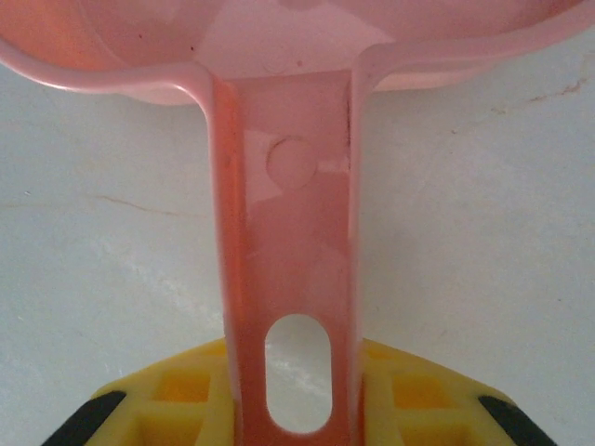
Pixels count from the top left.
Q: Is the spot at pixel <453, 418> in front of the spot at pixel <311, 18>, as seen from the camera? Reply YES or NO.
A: YES
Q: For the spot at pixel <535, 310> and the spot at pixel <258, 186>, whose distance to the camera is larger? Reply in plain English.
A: From the camera's viewpoint, the farther of the spot at pixel <535, 310> and the spot at pixel <258, 186> is the spot at pixel <535, 310>.
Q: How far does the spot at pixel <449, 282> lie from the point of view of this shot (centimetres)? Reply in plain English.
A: Seen from the camera, the spot at pixel <449, 282> lies at a depth of 10.5 cm.
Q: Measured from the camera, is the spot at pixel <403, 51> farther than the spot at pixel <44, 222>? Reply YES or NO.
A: NO
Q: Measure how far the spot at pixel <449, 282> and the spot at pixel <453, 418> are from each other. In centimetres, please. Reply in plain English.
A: Going straight from the spot at pixel <449, 282> to the spot at pixel <453, 418> covers 5.1 cm.
